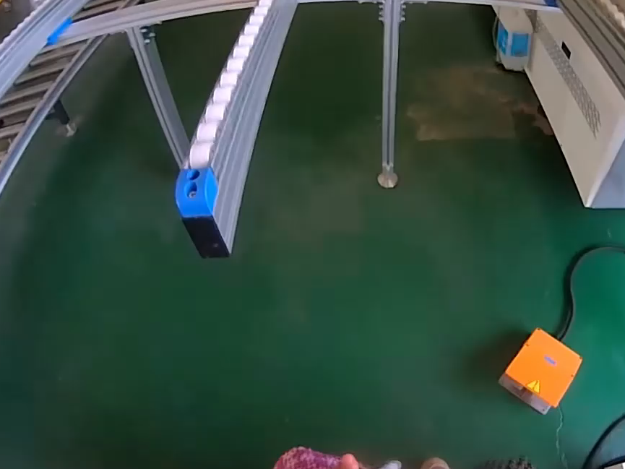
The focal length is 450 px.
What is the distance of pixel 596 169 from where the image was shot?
1205 millimetres

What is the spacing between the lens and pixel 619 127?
1076 mm

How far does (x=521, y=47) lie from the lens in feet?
5.29

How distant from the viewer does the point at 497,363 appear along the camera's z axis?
124.7 centimetres

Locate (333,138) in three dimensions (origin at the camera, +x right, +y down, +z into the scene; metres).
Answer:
(0.068, -0.348, 1.606)

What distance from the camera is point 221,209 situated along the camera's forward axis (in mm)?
544

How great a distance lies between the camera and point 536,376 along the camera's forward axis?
1.05m

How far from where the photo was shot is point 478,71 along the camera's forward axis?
81.21 inches

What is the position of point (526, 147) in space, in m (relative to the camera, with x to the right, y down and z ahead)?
(0.900, -0.385, 1.718)

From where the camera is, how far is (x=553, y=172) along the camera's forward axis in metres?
1.65

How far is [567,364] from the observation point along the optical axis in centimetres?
107.2
